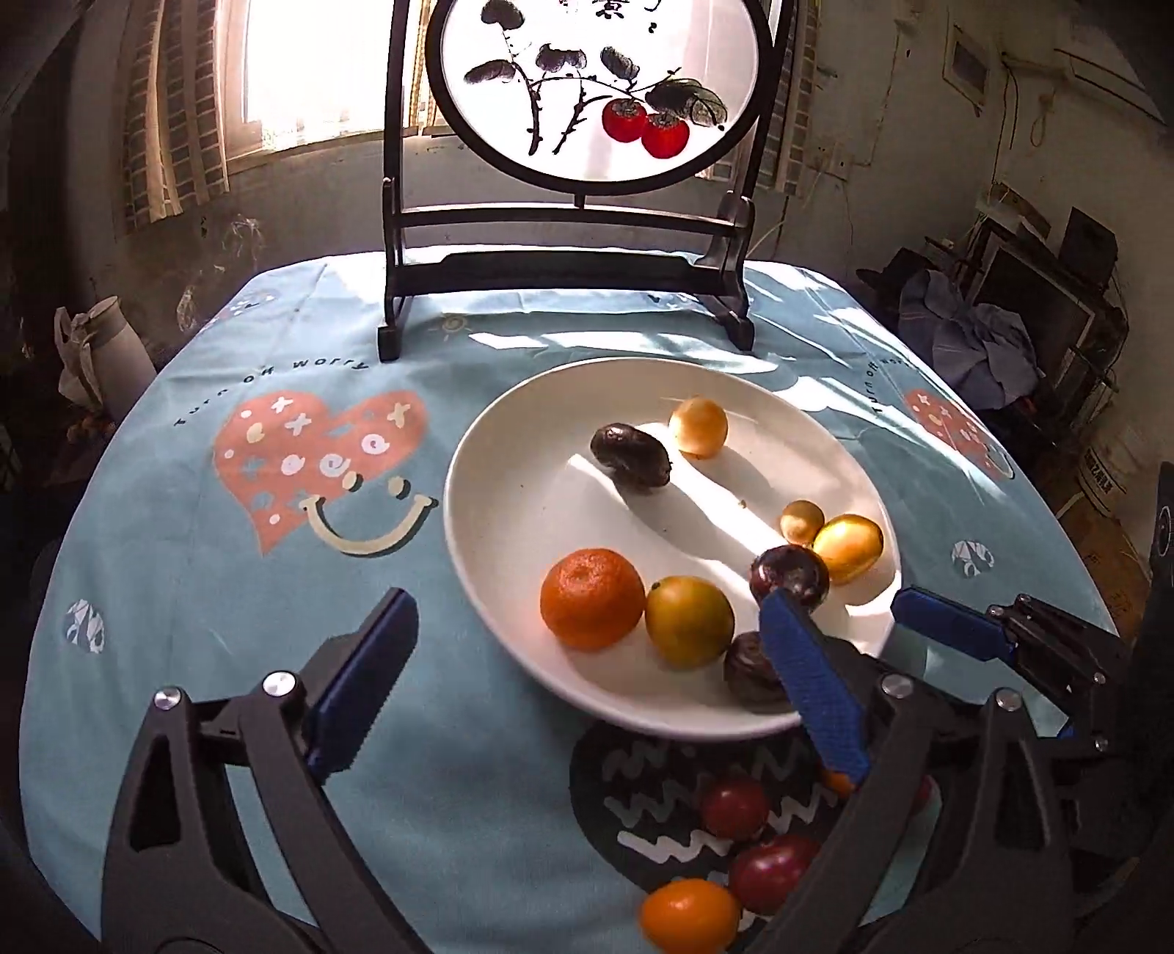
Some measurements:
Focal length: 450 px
Is the wrinkled dark fruit seen at (792, 568) sitting left or right of the small orange fruit seen at (593, 594) in the photo?
Options: left | right
Answer:
right
To place the wrinkled dark fruit seen at (792, 568) at the plate seen at (527, 494), which direction across the image would it travel, left or right?
Options: left | right
Answer:
left
Is the width of the small orange fruit seen at (593, 594) greater than 2 centimetres?
Options: No | Yes
Answer:
Yes
